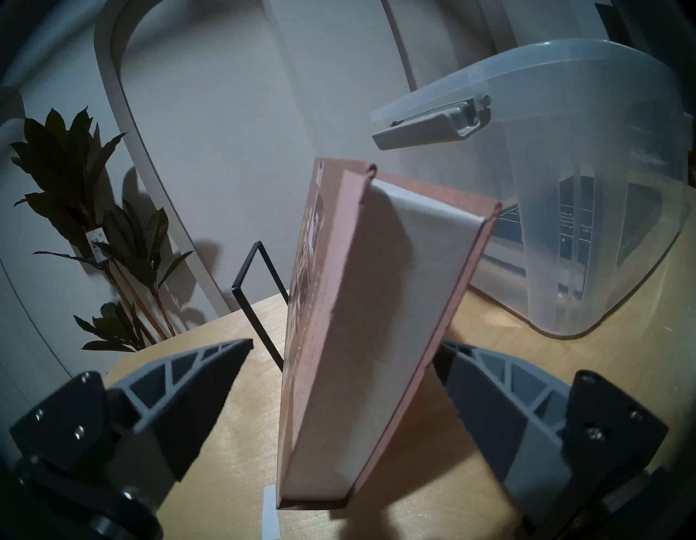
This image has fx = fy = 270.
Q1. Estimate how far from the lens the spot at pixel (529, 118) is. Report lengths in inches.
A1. 5.3 inches

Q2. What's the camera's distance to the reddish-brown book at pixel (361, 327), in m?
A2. 0.082 metres

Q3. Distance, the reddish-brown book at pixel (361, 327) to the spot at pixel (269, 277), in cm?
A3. 148.6 centimetres

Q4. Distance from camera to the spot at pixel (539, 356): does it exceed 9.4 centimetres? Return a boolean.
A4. true

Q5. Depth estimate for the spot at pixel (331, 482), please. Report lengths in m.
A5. 0.119 metres

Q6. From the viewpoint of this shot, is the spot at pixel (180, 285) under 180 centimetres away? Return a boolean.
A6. true

